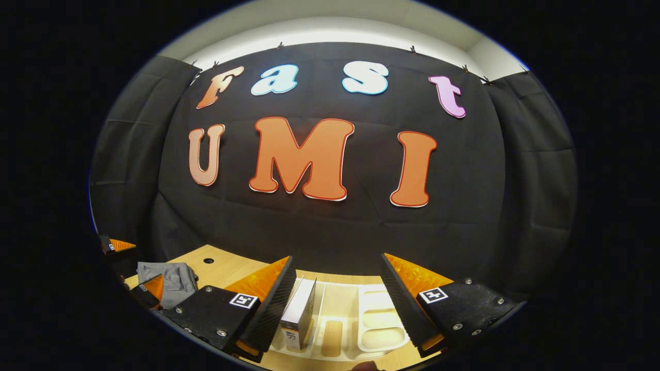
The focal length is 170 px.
How far back from the lens is the black cloth wall near x=330, y=226? No need to be exact. Use a full sentence.
The distance between the lens and the black cloth wall near x=330, y=226 is 59 cm.

I'd like to know which is nearer the camera: the surface at x=436, y=148 or the surface at x=374, y=263. Use a full sentence.
In the comparison between the surface at x=436, y=148 and the surface at x=374, y=263, the closer to the camera is the surface at x=436, y=148.

Using depth, how far is the surface at x=373, y=173 from the black cloth wall near x=330, y=226? No need to be exact. Use a full sentence.
In the real scene, the surface at x=373, y=173 and the black cloth wall near x=330, y=226 are separated by 26 cm, point to point.

how far away is the surface at x=374, y=263 from the surface at x=436, y=148
No need to be exact. Use a full sentence.
The surface at x=436, y=148 and the surface at x=374, y=263 are 57 cm apart.

